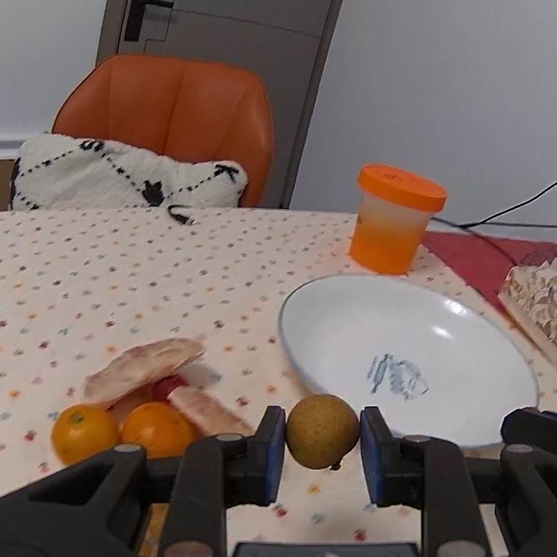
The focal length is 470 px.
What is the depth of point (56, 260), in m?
0.378
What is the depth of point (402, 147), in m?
1.356
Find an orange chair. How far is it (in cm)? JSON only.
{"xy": [168, 115], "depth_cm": 88.1}
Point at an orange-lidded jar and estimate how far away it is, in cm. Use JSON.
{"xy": [396, 218], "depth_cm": 48.9}
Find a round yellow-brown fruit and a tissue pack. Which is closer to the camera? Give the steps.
Round yellow-brown fruit: at (322, 428), depth ≈ 13.6 cm
Tissue pack: at (556, 309), depth ≈ 44.2 cm
Depths: 13.6 < 44.2
Closer: round yellow-brown fruit
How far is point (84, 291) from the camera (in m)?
0.351
